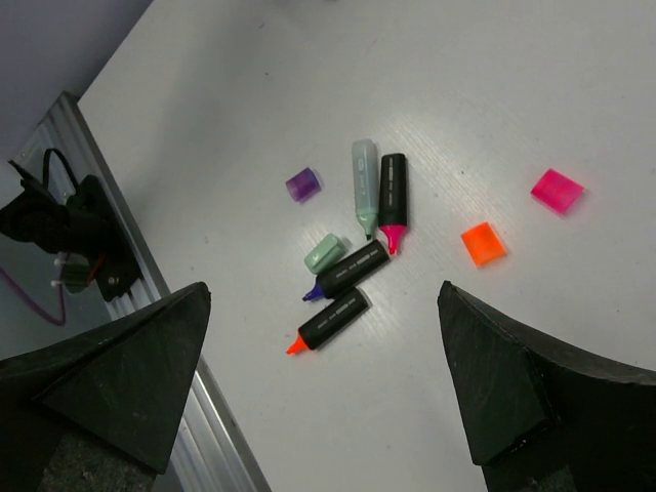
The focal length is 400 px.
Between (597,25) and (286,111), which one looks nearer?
(597,25)

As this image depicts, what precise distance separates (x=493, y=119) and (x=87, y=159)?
1.942ft

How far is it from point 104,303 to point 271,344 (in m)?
0.288

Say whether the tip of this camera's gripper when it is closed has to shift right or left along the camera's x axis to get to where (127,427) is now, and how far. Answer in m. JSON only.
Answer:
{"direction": "left", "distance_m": 0.044}

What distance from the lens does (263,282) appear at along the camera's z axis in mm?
452

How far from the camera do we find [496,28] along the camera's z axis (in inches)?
14.88

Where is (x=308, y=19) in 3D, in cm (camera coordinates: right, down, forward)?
(-3.3, -26.8, 47.9)

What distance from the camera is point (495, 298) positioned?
344mm

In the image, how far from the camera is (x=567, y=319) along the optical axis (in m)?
0.319

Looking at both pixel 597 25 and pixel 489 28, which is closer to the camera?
pixel 597 25

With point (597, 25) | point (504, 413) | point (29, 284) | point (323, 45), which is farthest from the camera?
point (29, 284)

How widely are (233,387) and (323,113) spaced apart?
32.3 centimetres

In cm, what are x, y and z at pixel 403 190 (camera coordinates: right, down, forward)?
(6.4, -5.1, 38.5)

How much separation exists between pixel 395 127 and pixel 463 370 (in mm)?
328

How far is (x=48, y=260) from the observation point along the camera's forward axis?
639 mm

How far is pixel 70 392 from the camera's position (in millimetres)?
74

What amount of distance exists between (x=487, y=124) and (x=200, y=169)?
1.148 ft

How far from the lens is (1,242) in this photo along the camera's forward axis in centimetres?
70.9

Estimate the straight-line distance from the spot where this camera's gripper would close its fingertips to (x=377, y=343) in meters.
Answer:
0.252

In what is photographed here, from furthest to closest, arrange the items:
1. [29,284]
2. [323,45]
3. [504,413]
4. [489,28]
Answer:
[29,284] > [323,45] > [489,28] > [504,413]

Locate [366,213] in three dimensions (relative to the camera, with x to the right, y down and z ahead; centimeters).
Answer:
(3.0, -2.9, 39.4)

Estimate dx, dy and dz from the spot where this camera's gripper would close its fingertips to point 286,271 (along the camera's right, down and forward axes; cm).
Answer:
(-4.9, 1.1, 29.2)

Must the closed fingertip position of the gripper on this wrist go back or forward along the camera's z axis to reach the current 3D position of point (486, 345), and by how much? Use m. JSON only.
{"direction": "back", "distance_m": 0.047}

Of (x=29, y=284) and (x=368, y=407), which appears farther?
(x=29, y=284)

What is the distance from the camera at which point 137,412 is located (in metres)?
0.098

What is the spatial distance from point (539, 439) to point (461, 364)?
1.84 inches

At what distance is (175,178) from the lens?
539 millimetres
